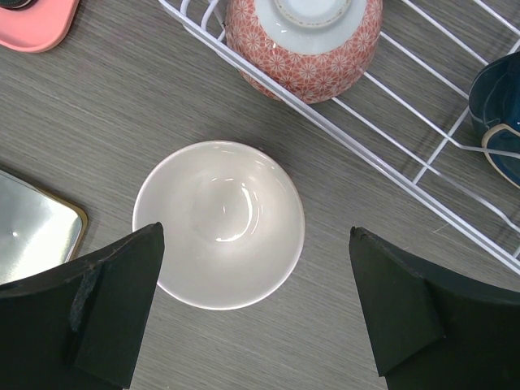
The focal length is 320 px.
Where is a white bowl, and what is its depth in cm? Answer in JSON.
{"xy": [226, 205], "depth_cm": 26.9}
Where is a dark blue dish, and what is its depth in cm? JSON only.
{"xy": [496, 89], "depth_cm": 19.2}
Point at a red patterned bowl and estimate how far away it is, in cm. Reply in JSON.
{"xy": [314, 45], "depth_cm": 19.6}
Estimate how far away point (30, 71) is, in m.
0.260
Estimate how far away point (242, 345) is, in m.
0.292
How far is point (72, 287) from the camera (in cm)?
7.8
